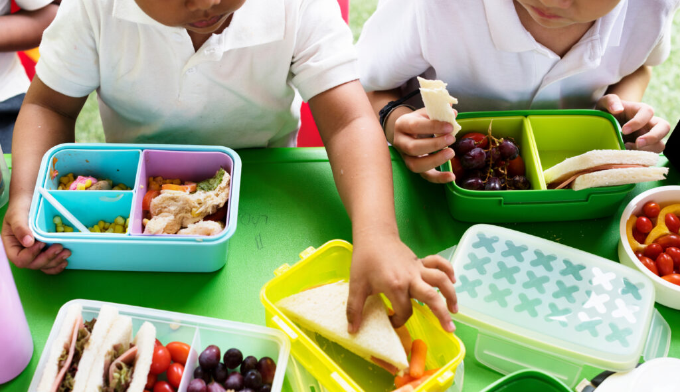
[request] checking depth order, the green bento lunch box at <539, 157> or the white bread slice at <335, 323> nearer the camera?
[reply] The white bread slice.
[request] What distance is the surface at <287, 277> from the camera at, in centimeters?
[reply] About 75.7 centimeters.
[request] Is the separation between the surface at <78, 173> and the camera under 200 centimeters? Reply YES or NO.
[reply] YES.
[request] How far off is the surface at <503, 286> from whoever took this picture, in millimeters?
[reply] About 762 millimeters.
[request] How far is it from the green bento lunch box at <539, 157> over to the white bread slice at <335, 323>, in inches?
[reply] About 12.4 inches.
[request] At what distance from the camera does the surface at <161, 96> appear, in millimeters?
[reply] About 868 millimeters.
